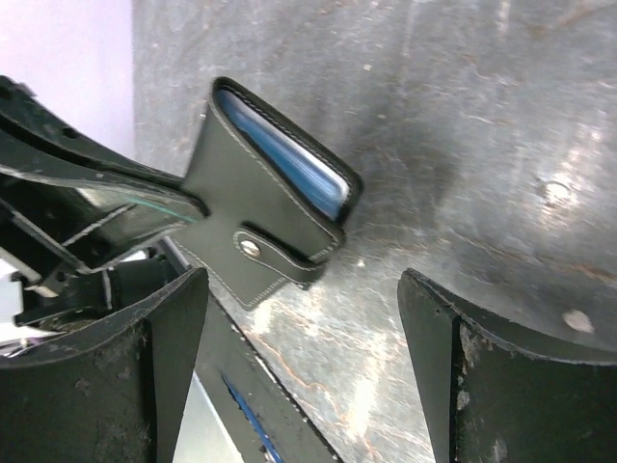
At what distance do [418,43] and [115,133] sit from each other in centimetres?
62.4

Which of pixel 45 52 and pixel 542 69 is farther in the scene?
pixel 45 52

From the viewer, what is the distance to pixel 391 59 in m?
0.169

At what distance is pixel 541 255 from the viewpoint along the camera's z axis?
0.413 ft

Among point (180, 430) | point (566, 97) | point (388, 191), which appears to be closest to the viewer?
point (566, 97)

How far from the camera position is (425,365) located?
117mm

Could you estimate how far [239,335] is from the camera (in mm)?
333

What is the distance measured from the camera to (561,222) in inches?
4.72

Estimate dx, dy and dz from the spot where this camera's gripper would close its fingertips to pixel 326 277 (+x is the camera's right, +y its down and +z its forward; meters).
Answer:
(0.014, 0.009, 0.074)

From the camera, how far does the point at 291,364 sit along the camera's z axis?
266 mm

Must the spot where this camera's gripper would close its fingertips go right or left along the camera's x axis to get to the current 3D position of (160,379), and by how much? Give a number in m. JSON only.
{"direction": "left", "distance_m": 0.037}

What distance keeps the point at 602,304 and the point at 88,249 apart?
23.3 cm

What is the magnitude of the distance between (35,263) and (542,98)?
24.4 cm

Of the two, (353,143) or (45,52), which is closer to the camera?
(353,143)

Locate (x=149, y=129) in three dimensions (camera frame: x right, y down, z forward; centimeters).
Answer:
(-21.8, -14.3, 52.1)

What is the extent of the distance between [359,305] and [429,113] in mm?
102

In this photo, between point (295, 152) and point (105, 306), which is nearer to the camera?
point (295, 152)

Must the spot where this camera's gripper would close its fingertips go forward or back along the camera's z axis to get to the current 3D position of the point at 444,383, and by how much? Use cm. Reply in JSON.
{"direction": "back", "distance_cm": 4.8}

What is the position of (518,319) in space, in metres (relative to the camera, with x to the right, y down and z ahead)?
(0.076, 0.031, 0.134)

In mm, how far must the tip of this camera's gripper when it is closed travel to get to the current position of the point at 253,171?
47

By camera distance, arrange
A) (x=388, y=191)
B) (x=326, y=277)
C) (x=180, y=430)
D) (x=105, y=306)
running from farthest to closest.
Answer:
(x=180, y=430) > (x=105, y=306) > (x=326, y=277) > (x=388, y=191)

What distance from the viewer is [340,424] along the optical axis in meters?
0.226

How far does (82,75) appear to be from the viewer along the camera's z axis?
587 millimetres

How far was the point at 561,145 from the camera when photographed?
11.8cm

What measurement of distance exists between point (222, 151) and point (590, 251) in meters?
0.135

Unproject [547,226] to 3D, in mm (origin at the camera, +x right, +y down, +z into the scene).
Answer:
(79, -2, 124)
